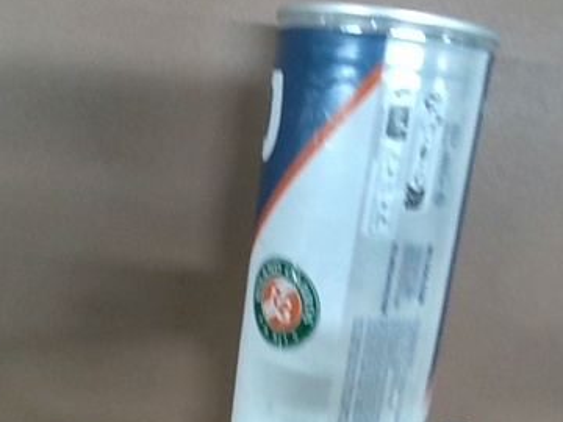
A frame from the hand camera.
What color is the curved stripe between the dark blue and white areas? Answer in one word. Orange
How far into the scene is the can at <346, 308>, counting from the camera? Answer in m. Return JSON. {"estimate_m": 0.189}
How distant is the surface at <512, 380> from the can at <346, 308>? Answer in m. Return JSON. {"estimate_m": 0.122}
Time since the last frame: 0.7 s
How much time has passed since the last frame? 0.7 seconds
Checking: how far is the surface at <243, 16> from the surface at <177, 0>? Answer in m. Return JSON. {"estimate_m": 0.026}
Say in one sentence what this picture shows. A slightly blurry close-up of a cylindrical can with a white, blue and orange design against a plain brown surface.
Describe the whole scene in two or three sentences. A cylindrical can with a metallic rim is seen against a plain brownish background. Its side is mostly white, with a dark blue area, an orange stripe, a round green and orange logo, and small print that is too blurry to read. Nothing else stands out in view.
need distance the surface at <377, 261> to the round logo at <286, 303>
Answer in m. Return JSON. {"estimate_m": 0.033}
